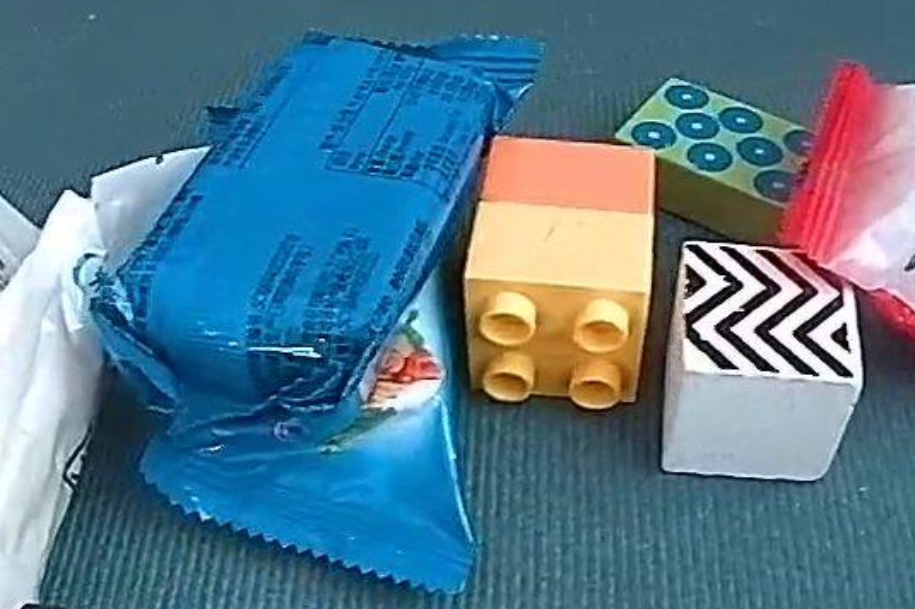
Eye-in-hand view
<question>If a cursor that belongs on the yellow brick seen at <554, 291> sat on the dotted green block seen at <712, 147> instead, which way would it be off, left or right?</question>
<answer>right</answer>
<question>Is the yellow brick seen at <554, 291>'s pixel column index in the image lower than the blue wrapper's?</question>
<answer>no</answer>
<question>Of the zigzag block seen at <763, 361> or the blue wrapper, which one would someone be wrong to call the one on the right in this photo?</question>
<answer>the blue wrapper</answer>
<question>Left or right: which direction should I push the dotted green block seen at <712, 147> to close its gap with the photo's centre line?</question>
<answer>left</answer>
